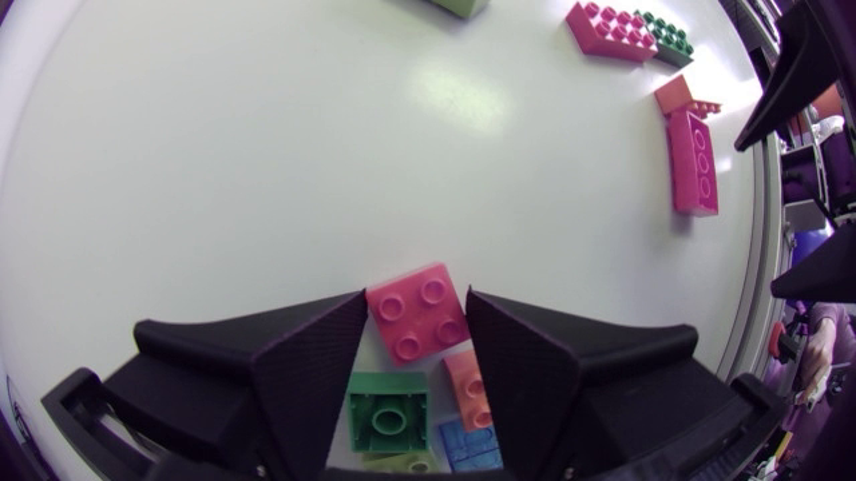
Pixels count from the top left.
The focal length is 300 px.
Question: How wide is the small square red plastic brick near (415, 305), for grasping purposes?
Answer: 0.030 m

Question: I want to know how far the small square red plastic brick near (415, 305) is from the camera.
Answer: 0.104 m

